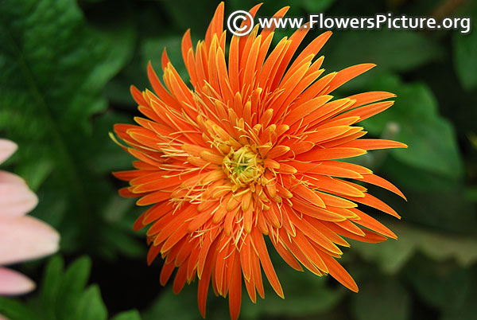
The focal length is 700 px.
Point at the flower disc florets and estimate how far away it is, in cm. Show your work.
Position in the image: (243, 166)
Edge pixels: (226, 155), (262, 179)
Apparent size = √((262 - 226)² + (179 - 155)²) = 43 px
Physical size ≈ 1.4 cm
Depth = focal length × physical size / apparent size = 700 × 1.4 / 43 = 22.8 cm
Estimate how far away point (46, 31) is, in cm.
27.0
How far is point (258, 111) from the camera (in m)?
0.218
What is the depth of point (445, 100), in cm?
32.1
